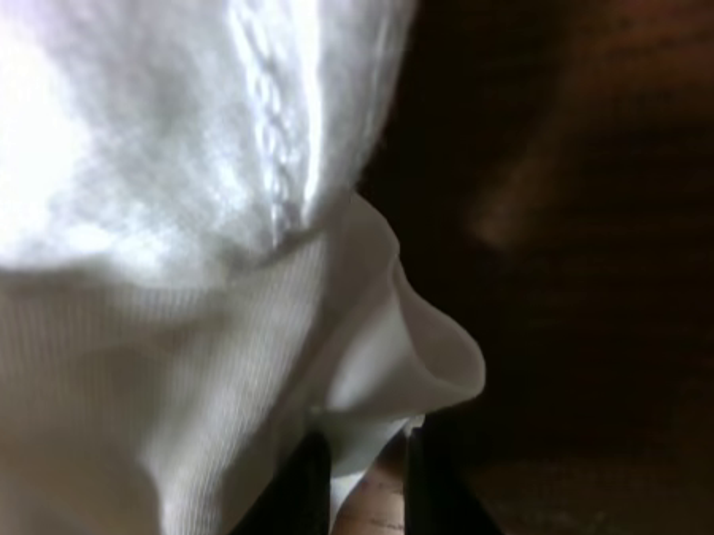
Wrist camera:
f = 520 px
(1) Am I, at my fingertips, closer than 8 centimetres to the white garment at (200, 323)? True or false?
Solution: True.
